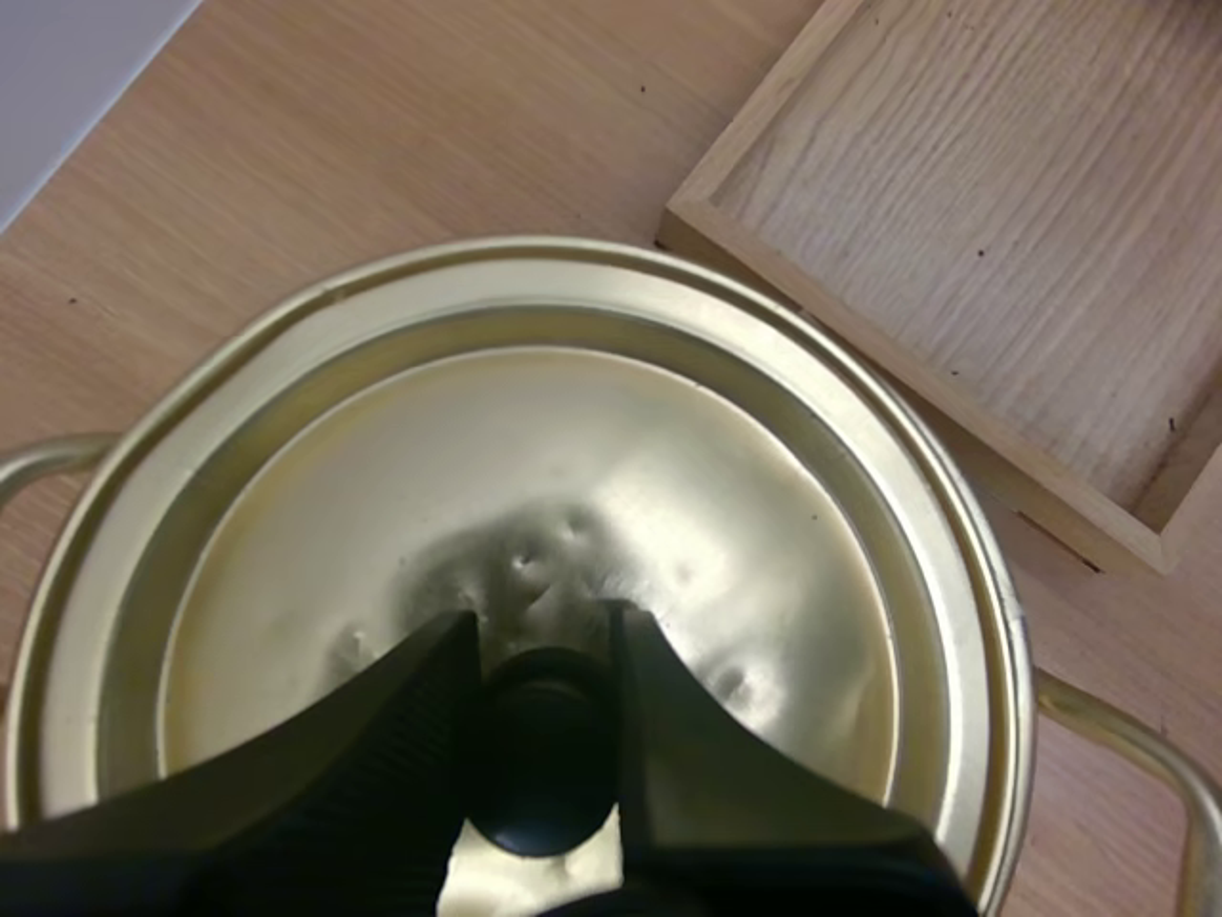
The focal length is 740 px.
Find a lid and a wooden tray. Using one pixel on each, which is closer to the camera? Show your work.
Lid: at (520, 430), depth ≈ 13.8 cm
Wooden tray: at (978, 182), depth ≈ 20.9 cm
Comparison: 13.8 < 20.9
Answer: lid
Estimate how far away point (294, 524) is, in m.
0.134
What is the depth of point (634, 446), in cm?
13.9
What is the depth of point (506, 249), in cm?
13.3
